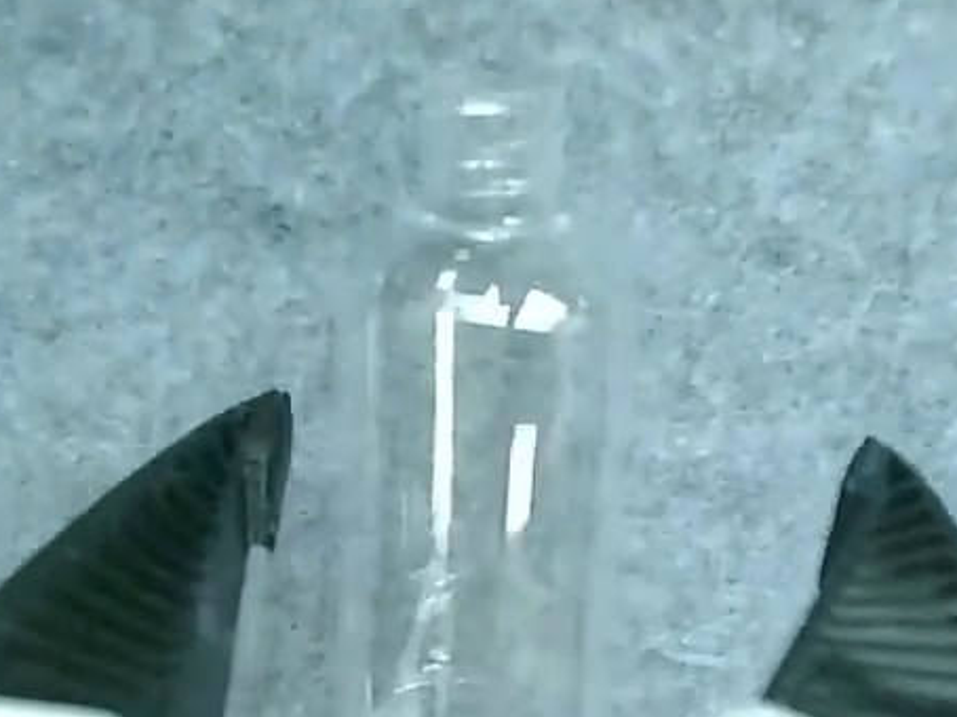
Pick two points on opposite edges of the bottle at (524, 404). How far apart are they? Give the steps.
True span: about 4.4 cm
Edges: (353, 404), (618, 404)
Span in pixels = 618 - 353 = 265 px
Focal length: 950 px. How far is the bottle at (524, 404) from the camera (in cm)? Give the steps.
Depth = focal length * true span / span in pixels = 950 * 4.4 / 265 = 15.8 cm
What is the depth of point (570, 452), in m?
0.160
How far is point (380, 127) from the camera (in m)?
0.143
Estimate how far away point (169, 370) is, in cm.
15.3
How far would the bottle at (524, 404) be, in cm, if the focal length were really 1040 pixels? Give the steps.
Depth = focal length * true span / span in pixels = 1040 * 4.4 / 265 = 17.3 cm
